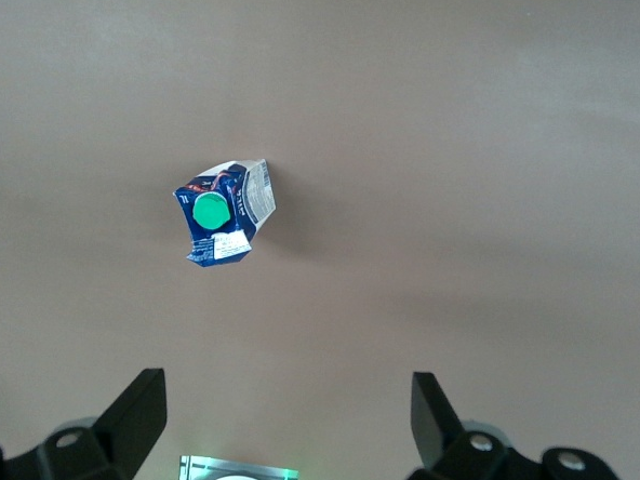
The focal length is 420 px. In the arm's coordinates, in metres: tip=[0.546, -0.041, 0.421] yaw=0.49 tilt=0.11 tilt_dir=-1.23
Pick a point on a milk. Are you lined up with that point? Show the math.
Milk: pixel (223, 227)
Going straight down, the gripper lands at: (314, 204)
Error right in the picture ~ -0.080 m
Error up in the picture ~ 0.012 m, after correcting for the viewing angle (in raw pixels, the point is below the landing spot)
Picture right, in the arm's axes = (cos(yaw), sin(yaw)) = (cos(0.49), sin(0.49)) = (0.882, 0.471)
Picture up, in the arm's axes = (-sin(yaw), cos(yaw)) = (-0.471, 0.882)
Move = error right * picture right + error up * picture up = -0.080 * (0.882, 0.471) + 0.012 * (-0.471, 0.882) = (-0.076, -0.027) m
Target = tip + move = (0.546, -0.041) + (-0.076, -0.027) = (0.470, -0.068) m
Distance to move = sqrt((-0.076)**2 + (-0.027)**2) = 0.081 m
Lined up (within 0.02 m)? 0.081 >= 0.02, so no
